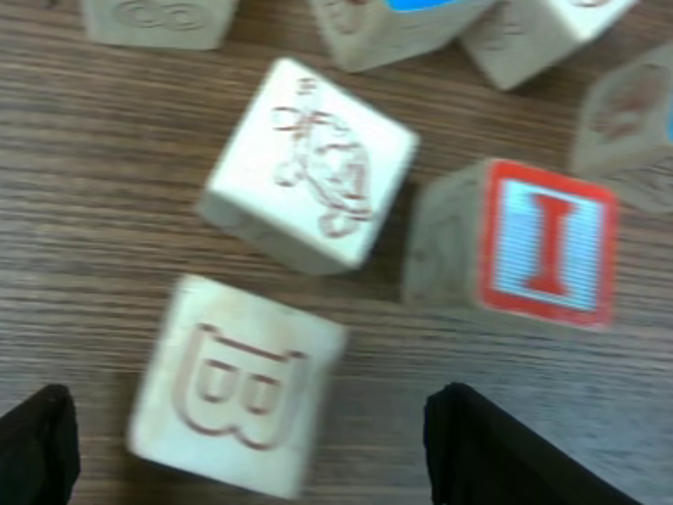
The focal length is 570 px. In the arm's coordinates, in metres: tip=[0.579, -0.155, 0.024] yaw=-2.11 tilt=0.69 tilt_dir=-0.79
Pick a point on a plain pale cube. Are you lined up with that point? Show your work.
Plain pale cube: pixel (247, 355)
Going straight down, the gripper lands at: (256, 415)
Error right in the image ≈ -0.001 m
Error up in the image ≈ 0.010 m
Image right, in the arm's axes = (cos(yaw), sin(yaw)) = (cos(-2.11), sin(-2.11)) = (-0.513, -0.858)
Image up, in the arm's axes = (-sin(yaw), cos(yaw)) = (0.858, -0.513)
Move = error right × image right + error up × image up = -0.001 × (-0.513, -0.858) + 0.010 × (0.858, -0.513) = (0.009, -0.004) m
Target = tip + move = (0.579, -0.155) + (0.009, -0.004) = (0.588, -0.159) m
Distance to move = √(0.009² + (-0.004)²) = 0.010 m
Lined up (within 0.02 m)? 0.010 < 0.02, so yes
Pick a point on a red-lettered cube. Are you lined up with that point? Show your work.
Red-lettered cube: pixel (514, 224)
Going straight down, the gripper lands at: (256, 415)
Error right in the image ≈ 0.049 m
Error up in the image ≈ 0.034 m
Image right, in the arm's axes = (cos(yaw), sin(yaw)) = (cos(-2.11), sin(-2.11)) = (-0.513, -0.858)
Image up, in the arm's axes = (-sin(yaw), cos(yaw)) = (0.858, -0.513)
Move = error right × image right + error up × image up = 0.049 × (-0.513, -0.858) + 0.034 × (0.858, -0.513) = (0.004, -0.059) m
Target = tip + move = (0.579, -0.155) + (0.004, -0.059) = (0.583, -0.214) m
Distance to move = √(0.004² + (-0.059)²) = 0.059 m
Lined up (within 0.02 m)? 0.059 ≥ 0.02, so no
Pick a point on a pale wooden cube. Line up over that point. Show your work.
Pale wooden cube: pixel (305, 180)
Going straight down, the gripper lands at: (256, 415)
Error right in the image ≈ 0.009 m
Error up in the image ≈ 0.040 m
Image right, in the arm's axes = (cos(yaw), sin(yaw)) = (cos(-2.11), sin(-2.11)) = (-0.513, -0.858)
Image up, in the arm's axes = (-sin(yaw), cos(yaw)) = (0.858, -0.513)
Move = error right × image right + error up × image up = 0.009 × (-0.513, -0.858) + 0.040 × (0.858, -0.513) = (0.030, -0.028) m
Target = tip + move = (0.579, -0.155) + (0.030, -0.028) = (0.609, -0.183) m
Distance to move = √(0.030² + (-0.028)²) = 0.041 m
Lined up before the move (within 0.02 m)? 0.041 ≥ 0.02, so no
